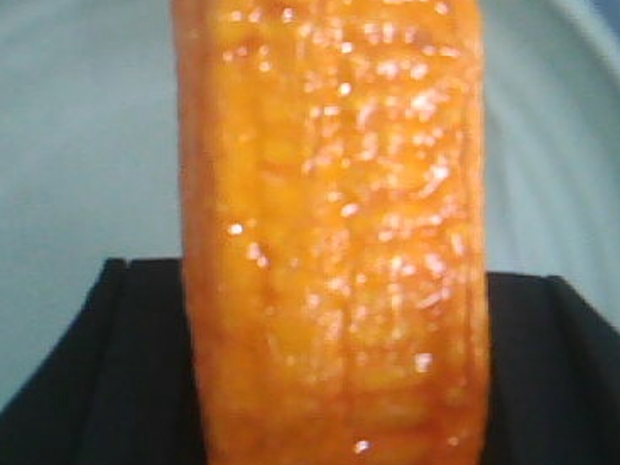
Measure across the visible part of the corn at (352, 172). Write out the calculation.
Actual size: about 3.2 cm
Endpoints: (182, 180), (482, 167)
Size in pixels = sqrt((482 - 182)^2 + (180 - 167)^2) = 300 px
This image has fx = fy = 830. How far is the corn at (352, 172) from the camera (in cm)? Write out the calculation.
Distance from the camera = focal length * actual size / size in pixels = 830 * 3.2 / 300 = 8.9 cm
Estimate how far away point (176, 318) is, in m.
0.097
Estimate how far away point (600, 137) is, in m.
0.164
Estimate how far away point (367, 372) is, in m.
0.081
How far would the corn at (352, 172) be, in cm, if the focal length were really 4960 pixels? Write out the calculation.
Distance from the camera = focal length * actual size / size in pixels = 4960 * 3.2 / 300 = 52.9 cm
